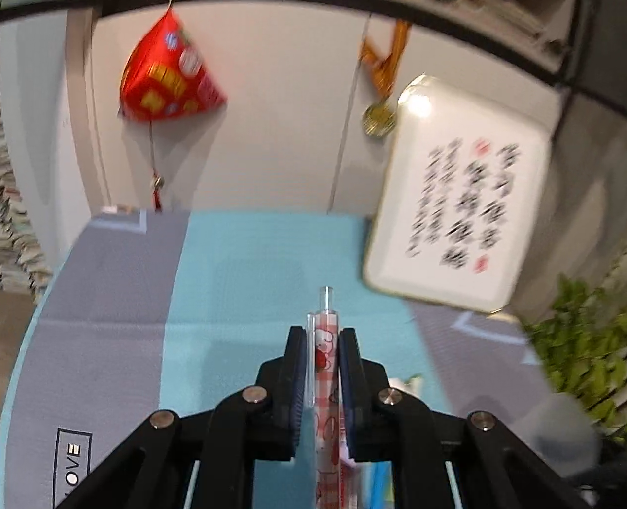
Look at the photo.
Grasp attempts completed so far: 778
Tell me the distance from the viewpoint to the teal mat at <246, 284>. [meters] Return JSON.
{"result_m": 0.315}
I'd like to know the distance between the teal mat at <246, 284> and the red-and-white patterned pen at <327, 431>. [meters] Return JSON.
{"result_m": 0.227}
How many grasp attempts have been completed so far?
So far, 778 grasp attempts have been completed.
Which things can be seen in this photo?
A striped cloth, a slim patterned stick-like item, a white tray with Chinese writing, a red hanging ornament, a gold ornament on an orange ribbon, green leaves and a black gripper are in view.
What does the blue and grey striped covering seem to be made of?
Fabric
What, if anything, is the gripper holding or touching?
The gripper has a slim pink, red and white patterned item with a clear tip between its jaws.
